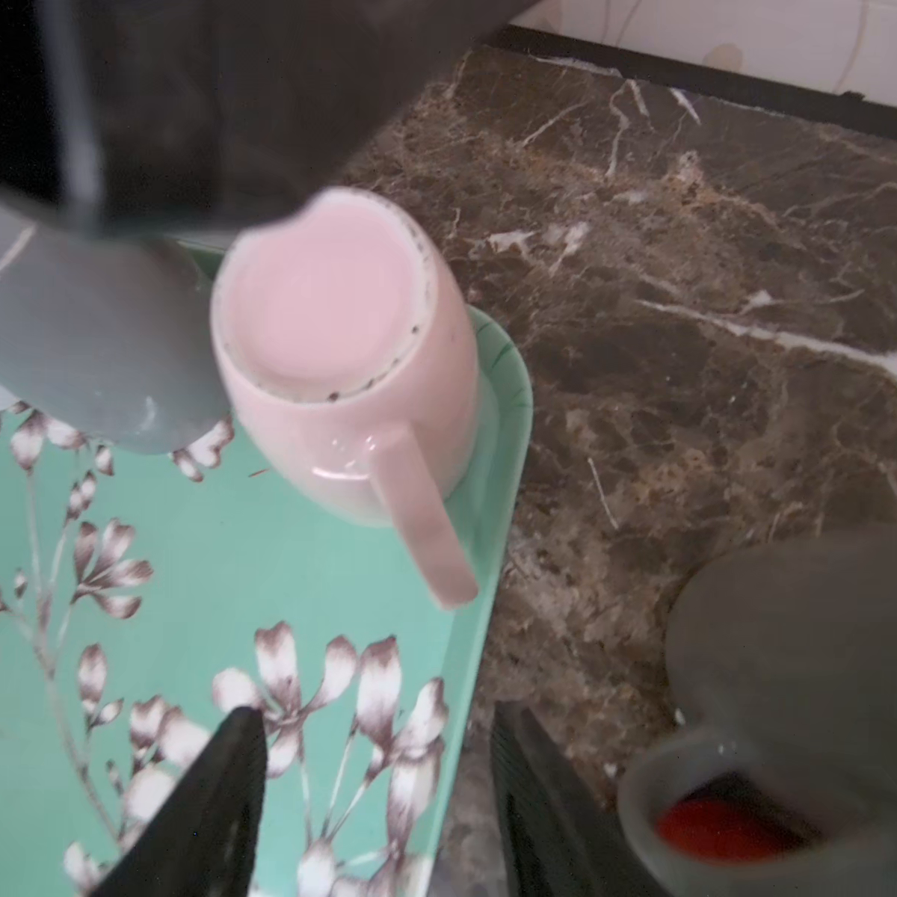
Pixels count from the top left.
<question>Which vertical direction in the image takes the gripper away from the grey mug seen at (884, 661), down or up?</question>
<answer>down</answer>
<question>Should the robot shift its gripper right or left to make more space between the gripper and the grey mug seen at (884, 661)?</question>
<answer>left</answer>
